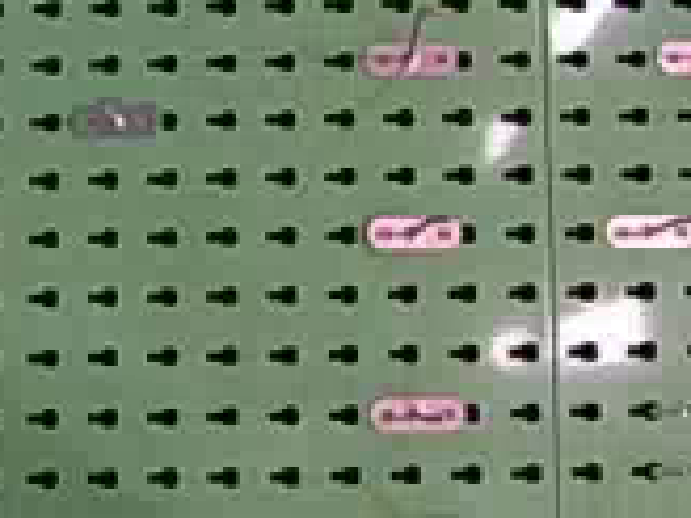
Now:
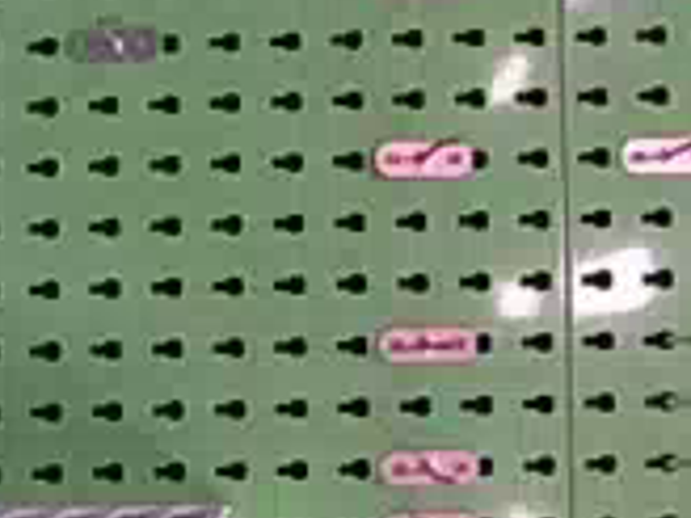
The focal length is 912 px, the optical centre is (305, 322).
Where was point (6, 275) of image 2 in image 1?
[6, 343]
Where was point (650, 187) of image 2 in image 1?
[634, 262]
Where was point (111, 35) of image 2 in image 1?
[112, 113]
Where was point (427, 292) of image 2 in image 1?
[417, 363]
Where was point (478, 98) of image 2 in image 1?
[466, 175]
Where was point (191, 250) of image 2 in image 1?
[188, 321]
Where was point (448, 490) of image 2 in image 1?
out of view
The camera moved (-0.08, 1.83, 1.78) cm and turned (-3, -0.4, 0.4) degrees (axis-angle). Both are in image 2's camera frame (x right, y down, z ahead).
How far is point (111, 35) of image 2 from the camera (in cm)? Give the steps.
Same point in image 1: (112, 113)
Lens distortion: small
With the camera's turn undone = (112, 113) rotated by (3, 0.4, -0.4) degrees = (114, 64)
Disparity in y = 64 - 35 = 29 px
Pixels from centre = 64 - 322 = -258 px
Depth = (focal length × move down - pixels from centre × move ahead) / disparity = (912 × 1.83 - (-258) × 1.78) / 29 = (1668.96 - (-459.24)) / 29 = 2128.2 / 29 = 73.4 cm
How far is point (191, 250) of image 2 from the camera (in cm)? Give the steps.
Same point in image 1: (188, 321)
Lens distortion: small
With the camera's turn undone = (188, 321) rotated by (3, 0.4, -0.4) degrees = (194, 274)
Disparity in y = 274 - 250 = 24 px
Pixels from centre = 274 - 322 = -48 px
Depth = (focal length × move down - pixels from centre × move ahead) / disparity = (912 × 1.83 - (-48) × 1.78) / 24 = (1668.96 - (-85.44)) / 24 = 1754.4 / 24 = 73.1 cm
